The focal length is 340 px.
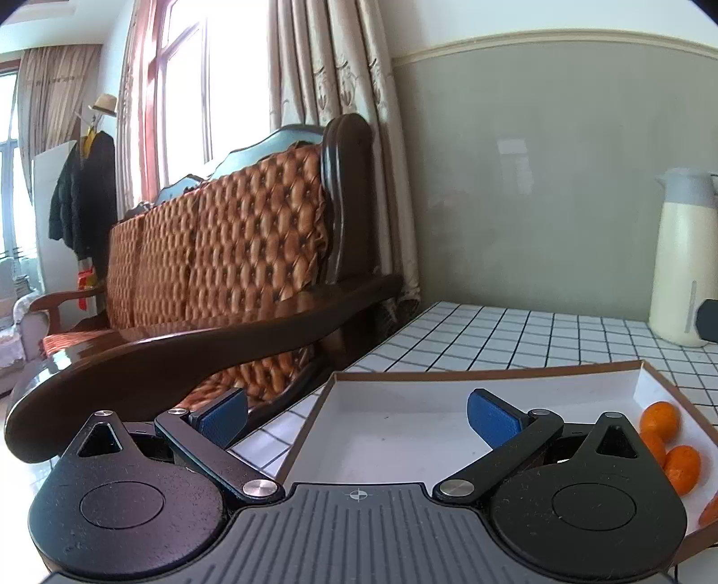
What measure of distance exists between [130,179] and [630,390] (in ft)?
6.622

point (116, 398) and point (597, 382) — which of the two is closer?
point (116, 398)

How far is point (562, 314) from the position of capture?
538mm

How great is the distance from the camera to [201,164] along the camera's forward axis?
4.084 ft

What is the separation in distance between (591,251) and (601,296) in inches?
3.48

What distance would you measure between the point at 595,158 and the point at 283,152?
2.095 feet

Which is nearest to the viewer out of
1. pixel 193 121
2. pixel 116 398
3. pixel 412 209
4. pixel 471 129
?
pixel 116 398

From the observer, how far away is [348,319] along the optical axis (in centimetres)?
53.7

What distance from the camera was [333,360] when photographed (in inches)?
23.53

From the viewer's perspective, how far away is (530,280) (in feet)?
1.956

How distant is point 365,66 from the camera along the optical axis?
0.598 metres

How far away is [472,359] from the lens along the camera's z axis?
0.424 meters

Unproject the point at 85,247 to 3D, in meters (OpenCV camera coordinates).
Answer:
(-1.638, -0.375, 1.490)

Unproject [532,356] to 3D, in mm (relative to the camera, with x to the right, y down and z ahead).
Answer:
(234, 63, 406)

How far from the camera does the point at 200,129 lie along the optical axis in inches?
47.04

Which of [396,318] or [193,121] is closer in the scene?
[396,318]

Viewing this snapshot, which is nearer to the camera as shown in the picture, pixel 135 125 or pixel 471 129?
pixel 471 129

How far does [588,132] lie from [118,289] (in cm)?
178.3

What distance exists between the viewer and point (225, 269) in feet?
2.458

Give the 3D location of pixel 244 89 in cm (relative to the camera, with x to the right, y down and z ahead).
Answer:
(-42.6, -82.0, 100.1)

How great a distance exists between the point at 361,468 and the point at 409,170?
0.612 metres

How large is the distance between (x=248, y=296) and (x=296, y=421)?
42.7 cm

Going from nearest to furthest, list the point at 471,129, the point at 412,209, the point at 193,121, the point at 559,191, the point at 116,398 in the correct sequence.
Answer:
the point at 116,398, the point at 559,191, the point at 471,129, the point at 412,209, the point at 193,121
